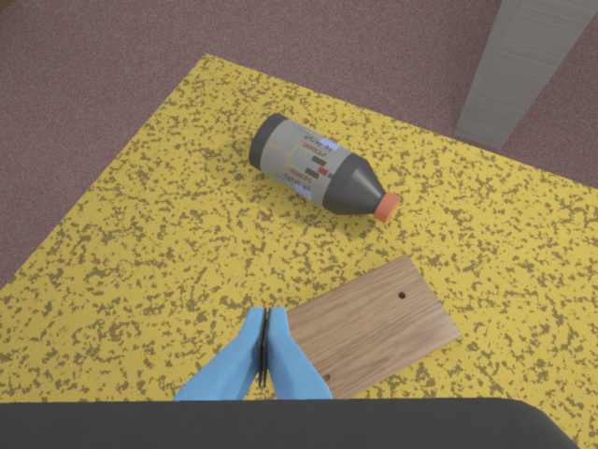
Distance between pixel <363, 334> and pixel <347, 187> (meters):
0.134 m
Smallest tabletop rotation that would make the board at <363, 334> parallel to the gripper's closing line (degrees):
26 deg
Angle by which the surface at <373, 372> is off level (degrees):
0 deg
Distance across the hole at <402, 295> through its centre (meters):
0.007 m
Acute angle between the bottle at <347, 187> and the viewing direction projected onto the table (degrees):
58 deg
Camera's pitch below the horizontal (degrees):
61 deg
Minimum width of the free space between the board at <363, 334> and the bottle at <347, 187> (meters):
0.035 m
